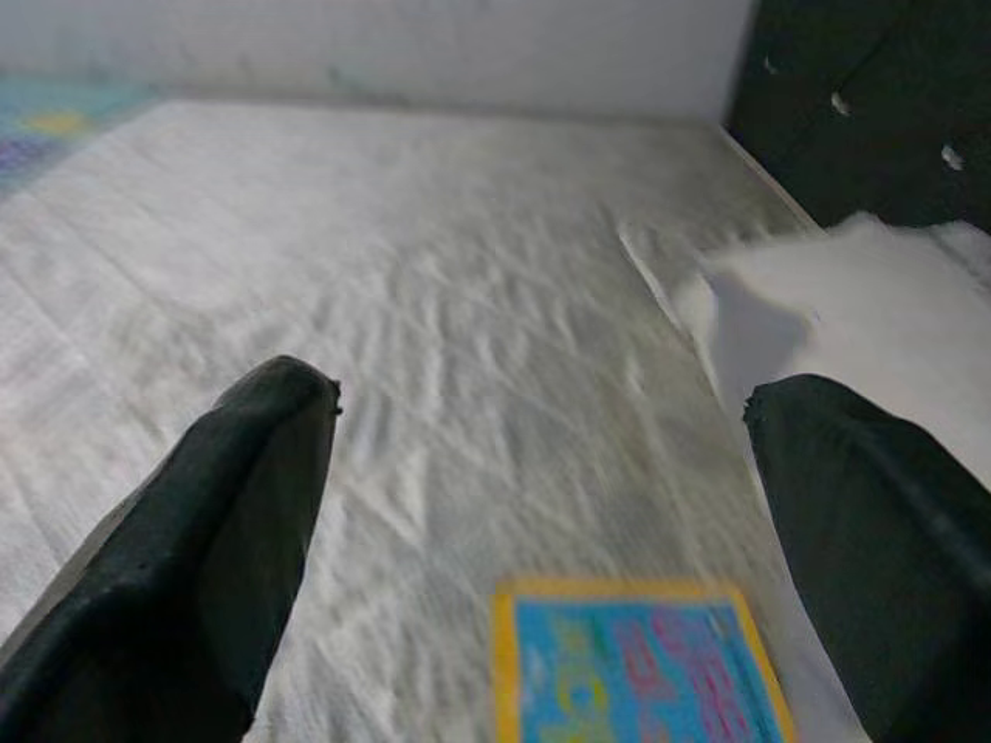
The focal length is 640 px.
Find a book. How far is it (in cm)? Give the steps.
Pixel: (637, 680)
Edge pixels: (494, 660), (768, 660)
Span in the image = 768 - 494 = 274 px
Actual span ≈ 18.6 cm
Depth = focal length · actual span / span in the image = 640 · 18.6 / 274 = 43.4 cm
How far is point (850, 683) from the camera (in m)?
0.08
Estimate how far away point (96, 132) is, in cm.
112.0
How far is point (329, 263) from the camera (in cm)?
80.3
